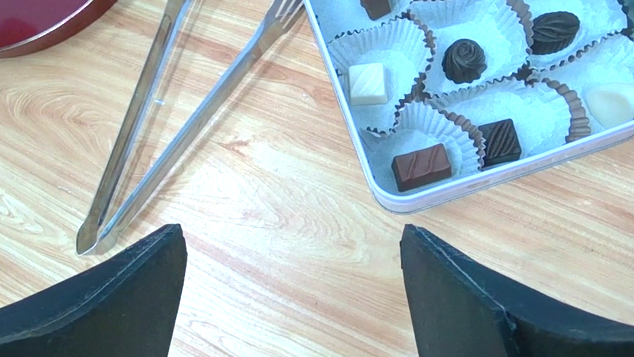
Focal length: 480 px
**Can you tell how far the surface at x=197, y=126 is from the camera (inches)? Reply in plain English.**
Depth: 13.7 in.

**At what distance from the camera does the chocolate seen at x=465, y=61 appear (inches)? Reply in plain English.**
Maybe 12.2 in.

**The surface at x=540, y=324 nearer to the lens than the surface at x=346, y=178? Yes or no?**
yes

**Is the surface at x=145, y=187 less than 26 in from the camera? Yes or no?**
yes

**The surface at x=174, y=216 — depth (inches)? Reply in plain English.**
Close to 13.7 in.

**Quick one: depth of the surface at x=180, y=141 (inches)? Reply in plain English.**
The depth is 13.4 in.

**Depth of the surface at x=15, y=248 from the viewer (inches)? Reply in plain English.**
About 14.3 in.

